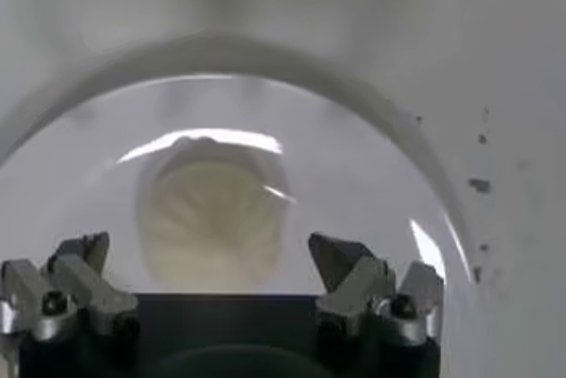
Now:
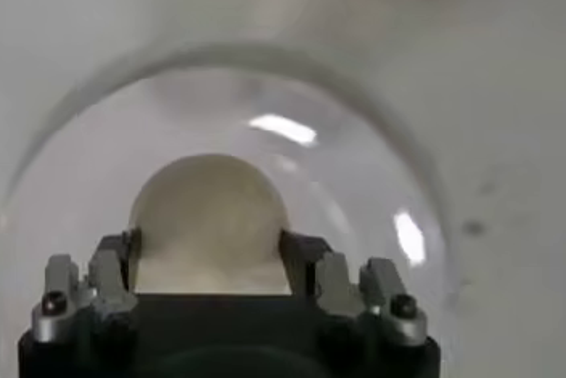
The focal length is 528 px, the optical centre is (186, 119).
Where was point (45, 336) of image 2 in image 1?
on the gripper
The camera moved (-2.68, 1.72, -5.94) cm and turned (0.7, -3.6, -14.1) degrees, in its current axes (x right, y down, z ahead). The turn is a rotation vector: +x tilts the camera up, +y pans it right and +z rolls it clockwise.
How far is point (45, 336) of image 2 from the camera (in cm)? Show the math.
Same point in image 1: it moves with the camera, so can't triangulate
Depth: about 14.2 cm
